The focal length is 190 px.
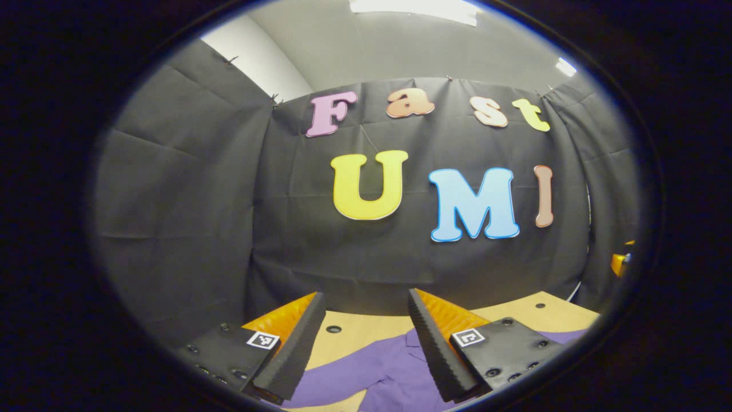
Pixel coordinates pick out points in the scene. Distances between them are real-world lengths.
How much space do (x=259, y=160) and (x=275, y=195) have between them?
39.1 centimetres

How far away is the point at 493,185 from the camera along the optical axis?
62.9 cm

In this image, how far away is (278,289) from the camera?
0.807 m

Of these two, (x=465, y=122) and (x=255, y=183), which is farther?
(x=255, y=183)

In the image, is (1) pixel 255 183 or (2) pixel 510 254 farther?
(1) pixel 255 183

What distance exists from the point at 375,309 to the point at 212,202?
0.968 meters

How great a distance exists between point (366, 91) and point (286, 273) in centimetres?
133.4

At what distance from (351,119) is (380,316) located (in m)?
1.155

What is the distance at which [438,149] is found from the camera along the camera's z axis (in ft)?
2.488

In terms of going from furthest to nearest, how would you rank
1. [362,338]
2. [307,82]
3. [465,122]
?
[307,82] > [465,122] > [362,338]

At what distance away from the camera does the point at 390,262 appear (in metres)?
0.701

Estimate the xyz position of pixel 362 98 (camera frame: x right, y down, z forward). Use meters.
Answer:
(-0.019, -0.806, 0.975)

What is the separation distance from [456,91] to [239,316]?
1.975 metres

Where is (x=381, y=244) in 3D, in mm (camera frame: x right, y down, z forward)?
(65, 162, 726)

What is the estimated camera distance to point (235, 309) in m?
0.647

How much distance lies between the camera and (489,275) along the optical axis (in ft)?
1.915

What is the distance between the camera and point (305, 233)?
82.6cm

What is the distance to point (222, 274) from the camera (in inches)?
25.79

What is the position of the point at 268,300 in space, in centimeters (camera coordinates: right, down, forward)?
(-55.3, 58.4, 81.3)

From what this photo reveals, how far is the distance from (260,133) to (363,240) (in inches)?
44.48

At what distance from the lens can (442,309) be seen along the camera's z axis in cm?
10.5

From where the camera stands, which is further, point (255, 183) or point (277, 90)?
point (277, 90)

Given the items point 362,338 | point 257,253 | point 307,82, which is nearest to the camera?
point 362,338
